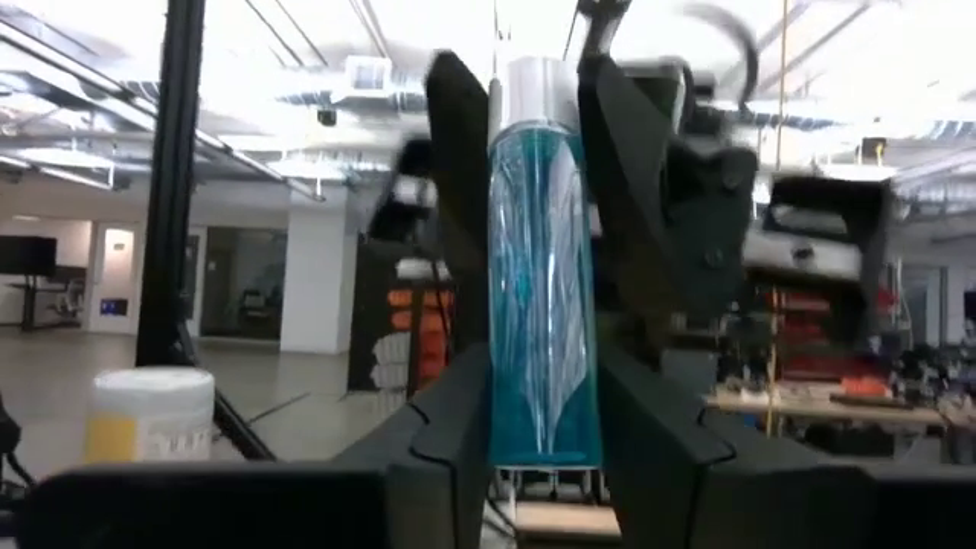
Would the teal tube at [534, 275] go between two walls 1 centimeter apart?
No.
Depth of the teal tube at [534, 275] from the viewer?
9.5 centimeters.
